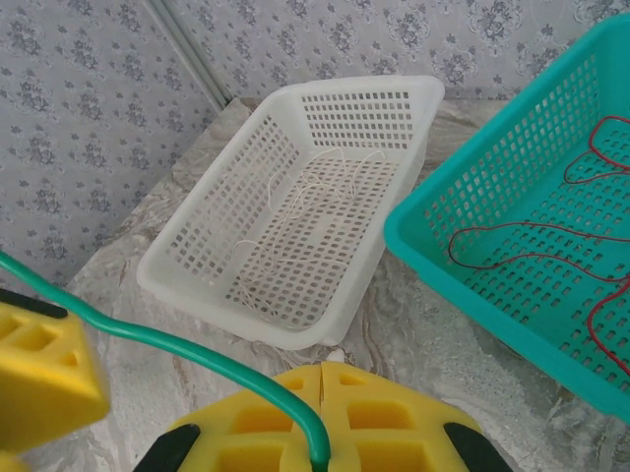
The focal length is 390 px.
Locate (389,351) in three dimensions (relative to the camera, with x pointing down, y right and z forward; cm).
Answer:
(11.3, 7.1, 37.5)

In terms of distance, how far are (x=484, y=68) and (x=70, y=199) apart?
724 millimetres

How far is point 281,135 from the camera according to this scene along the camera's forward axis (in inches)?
22.36

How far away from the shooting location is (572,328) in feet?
1.057

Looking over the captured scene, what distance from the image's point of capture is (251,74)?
790mm

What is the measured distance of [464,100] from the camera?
0.553 metres

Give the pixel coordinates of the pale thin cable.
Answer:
[289, 209]

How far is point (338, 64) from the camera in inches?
25.75

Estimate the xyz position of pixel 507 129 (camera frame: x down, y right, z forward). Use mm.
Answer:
(-101, 180, 360)

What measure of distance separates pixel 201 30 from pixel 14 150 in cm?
40.4

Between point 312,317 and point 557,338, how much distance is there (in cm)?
23.3

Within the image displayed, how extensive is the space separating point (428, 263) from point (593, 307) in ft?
0.521

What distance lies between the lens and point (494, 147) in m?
0.362

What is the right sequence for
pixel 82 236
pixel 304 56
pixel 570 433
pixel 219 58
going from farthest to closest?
1. pixel 219 58
2. pixel 82 236
3. pixel 304 56
4. pixel 570 433

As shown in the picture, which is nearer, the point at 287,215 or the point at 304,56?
the point at 287,215

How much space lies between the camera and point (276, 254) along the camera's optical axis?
50.6 centimetres

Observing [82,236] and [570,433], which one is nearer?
[570,433]

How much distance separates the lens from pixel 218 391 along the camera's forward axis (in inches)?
16.59
